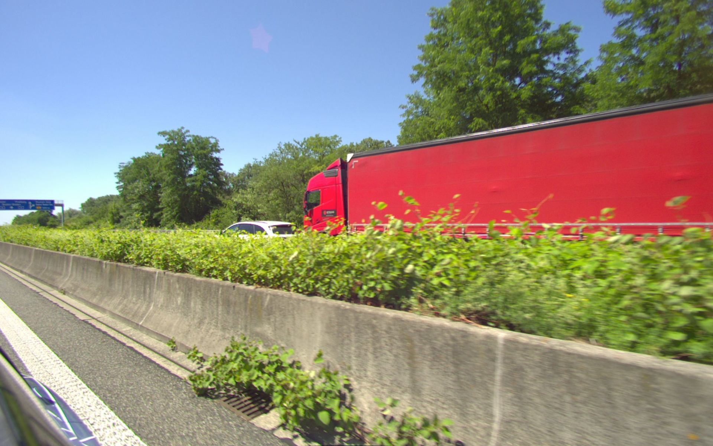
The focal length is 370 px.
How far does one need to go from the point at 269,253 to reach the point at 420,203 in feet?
9.40

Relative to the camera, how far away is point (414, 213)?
342cm

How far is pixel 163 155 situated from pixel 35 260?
4922 cm

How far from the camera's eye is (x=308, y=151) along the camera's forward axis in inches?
1833

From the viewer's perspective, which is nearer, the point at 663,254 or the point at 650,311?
the point at 650,311

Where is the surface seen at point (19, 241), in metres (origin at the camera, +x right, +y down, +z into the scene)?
(-12.83, 0.73, 14.34)

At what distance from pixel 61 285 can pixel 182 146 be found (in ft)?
177

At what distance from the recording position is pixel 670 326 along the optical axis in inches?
75.6

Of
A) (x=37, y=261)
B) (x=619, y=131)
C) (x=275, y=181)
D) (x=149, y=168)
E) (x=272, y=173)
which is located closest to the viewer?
(x=619, y=131)

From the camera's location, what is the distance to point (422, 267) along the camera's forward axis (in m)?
2.78

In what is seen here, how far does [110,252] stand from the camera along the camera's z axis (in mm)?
7210

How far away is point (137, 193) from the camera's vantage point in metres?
65.0

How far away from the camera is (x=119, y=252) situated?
6.92 metres

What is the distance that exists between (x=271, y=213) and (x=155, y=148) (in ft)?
90.0

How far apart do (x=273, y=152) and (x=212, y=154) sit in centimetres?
1451

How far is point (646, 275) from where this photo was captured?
6.92ft

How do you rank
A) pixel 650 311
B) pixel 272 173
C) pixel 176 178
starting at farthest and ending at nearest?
pixel 176 178 → pixel 272 173 → pixel 650 311

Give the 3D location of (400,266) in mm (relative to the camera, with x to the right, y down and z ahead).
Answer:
(391, 341, 2929)

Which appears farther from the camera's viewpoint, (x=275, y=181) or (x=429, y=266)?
(x=275, y=181)

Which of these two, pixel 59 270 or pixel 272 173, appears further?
pixel 272 173

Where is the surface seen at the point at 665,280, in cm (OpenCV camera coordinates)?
(166, 30, 195)

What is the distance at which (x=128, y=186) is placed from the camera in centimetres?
7059

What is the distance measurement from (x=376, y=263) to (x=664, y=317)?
2.17 meters
